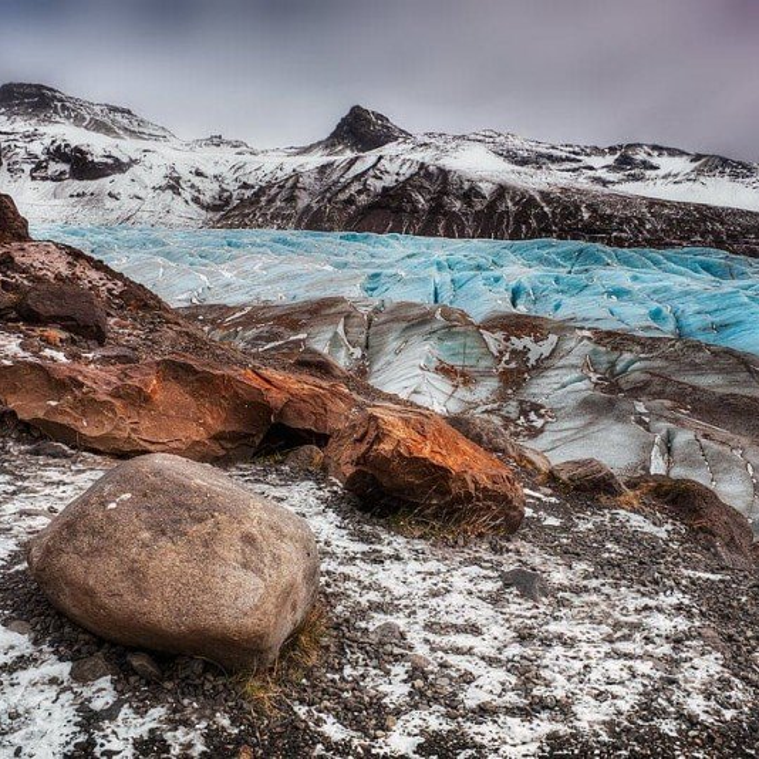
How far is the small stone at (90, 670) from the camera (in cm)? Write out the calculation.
Edge pixels: (70, 677), (109, 662)
Actual size ~ 26.4 cm
Size in pixels = sqrt((109 - 70)**2 + (677 - 662)**2) = 42 px
Focal length ~ 560 px
Distance from the camera = focal length * actual size / size in pixels = 560 * 26.4 / 42 = 352.0 cm
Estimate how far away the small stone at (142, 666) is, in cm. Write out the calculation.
Edge pixels: (130, 652), (158, 680)
Actual size ~ 26.0 cm
Size in pixels = sqrt((158 - 130)**2 + (680 - 652)**2) = 40 px
Distance from the camera = focal length * actual size / size in pixels = 560 * 26.0 / 40 = 364.0 cm
